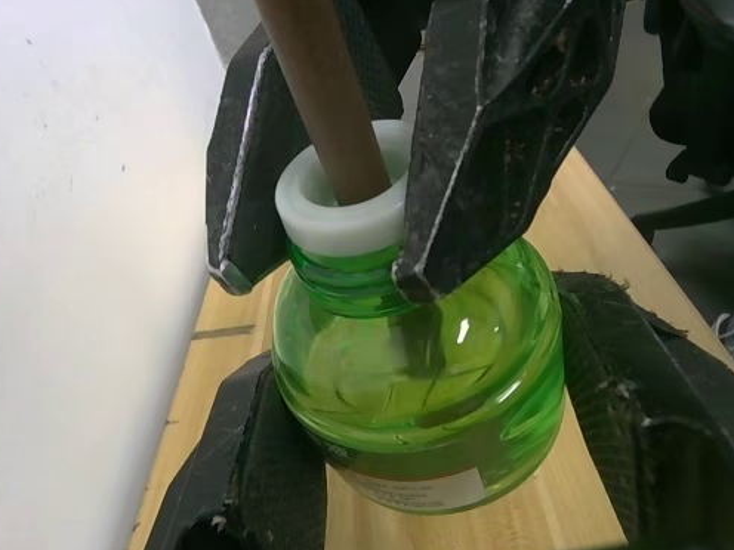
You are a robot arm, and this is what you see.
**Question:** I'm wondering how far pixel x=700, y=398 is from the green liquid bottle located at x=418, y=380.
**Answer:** 3.1 cm

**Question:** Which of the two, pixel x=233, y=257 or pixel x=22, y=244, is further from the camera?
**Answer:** pixel x=22, y=244

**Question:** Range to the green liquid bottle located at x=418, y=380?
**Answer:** 7.0 cm

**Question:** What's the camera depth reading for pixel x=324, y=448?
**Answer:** 7.9 cm

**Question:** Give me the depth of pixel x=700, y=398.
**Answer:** 6.2 cm

